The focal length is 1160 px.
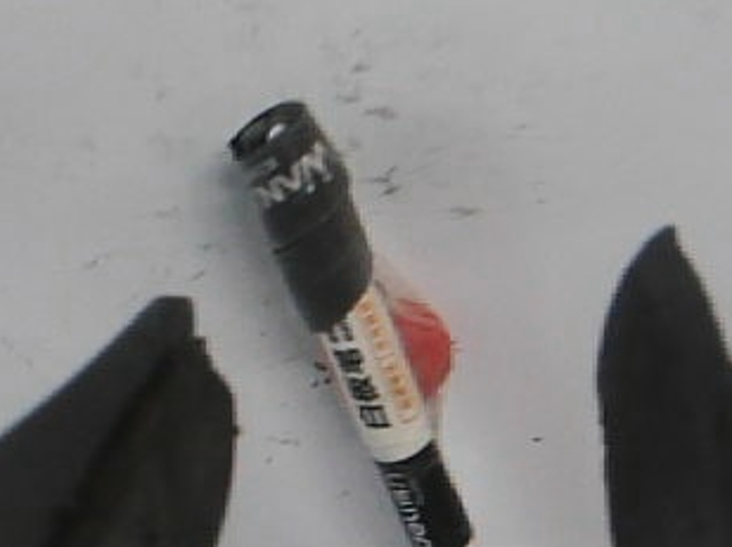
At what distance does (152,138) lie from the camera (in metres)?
0.255

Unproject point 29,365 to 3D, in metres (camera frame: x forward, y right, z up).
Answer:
(0.284, -0.079, -0.021)

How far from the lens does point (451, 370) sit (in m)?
0.272

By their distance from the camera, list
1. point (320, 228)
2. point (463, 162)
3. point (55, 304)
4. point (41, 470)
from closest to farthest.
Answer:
1. point (41, 470)
2. point (320, 228)
3. point (463, 162)
4. point (55, 304)

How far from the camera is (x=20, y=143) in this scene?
25.7cm

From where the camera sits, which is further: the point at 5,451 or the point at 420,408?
the point at 420,408

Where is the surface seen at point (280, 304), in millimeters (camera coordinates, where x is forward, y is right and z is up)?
(274, -20, -7)

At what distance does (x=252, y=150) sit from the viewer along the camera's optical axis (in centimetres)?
22.7

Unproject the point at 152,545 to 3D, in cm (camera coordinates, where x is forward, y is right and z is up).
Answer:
(9.9, -1.7, -2.2)

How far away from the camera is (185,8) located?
0.240 metres

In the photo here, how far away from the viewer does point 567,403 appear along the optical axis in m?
0.282

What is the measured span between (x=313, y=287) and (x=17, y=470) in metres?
0.154

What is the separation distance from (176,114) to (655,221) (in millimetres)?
109

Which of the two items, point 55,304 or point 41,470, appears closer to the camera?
point 41,470

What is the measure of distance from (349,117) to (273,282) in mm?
45

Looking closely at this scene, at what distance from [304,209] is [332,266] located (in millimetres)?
14

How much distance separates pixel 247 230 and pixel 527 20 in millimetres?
79

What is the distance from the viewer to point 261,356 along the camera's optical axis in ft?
0.919

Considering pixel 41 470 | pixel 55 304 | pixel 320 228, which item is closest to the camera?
pixel 41 470

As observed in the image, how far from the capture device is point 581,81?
0.244 metres

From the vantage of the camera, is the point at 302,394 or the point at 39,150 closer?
the point at 39,150

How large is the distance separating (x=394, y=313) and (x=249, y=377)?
1.79 inches

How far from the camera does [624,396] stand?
120 millimetres
